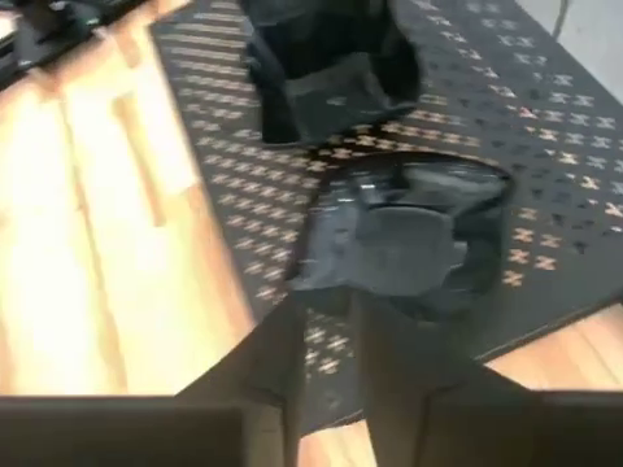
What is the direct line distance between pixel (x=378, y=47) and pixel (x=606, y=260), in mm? 161
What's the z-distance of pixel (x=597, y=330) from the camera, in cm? 30.2
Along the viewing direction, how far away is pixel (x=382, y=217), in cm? 19.7
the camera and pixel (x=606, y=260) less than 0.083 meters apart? No.
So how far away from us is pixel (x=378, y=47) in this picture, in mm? 248
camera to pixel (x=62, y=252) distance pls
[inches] 17.4
